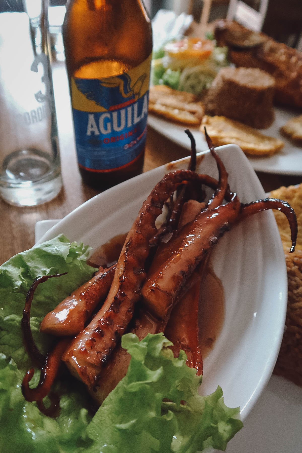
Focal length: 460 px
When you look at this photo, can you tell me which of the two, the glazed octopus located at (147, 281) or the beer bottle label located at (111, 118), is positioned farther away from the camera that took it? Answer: beer bottle label
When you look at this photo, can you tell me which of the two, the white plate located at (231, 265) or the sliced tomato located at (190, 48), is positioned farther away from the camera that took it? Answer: sliced tomato
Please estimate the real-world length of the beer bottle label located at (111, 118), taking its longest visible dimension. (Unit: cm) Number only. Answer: 9.0
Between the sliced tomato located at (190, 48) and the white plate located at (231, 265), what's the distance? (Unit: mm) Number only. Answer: 309
